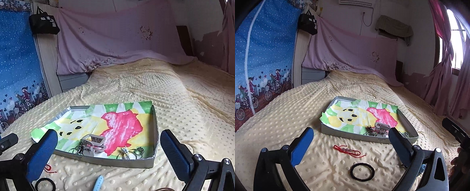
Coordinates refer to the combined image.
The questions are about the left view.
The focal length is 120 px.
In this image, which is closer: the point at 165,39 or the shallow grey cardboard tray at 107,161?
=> shallow grey cardboard tray at 107,161
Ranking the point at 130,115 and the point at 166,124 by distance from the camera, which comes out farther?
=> point at 130,115
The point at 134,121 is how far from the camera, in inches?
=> 15.2
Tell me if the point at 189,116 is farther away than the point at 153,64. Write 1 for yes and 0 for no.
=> 0
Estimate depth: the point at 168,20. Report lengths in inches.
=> 54.5
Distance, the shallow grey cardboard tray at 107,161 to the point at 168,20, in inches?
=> 71.5
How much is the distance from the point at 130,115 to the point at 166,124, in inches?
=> 5.0
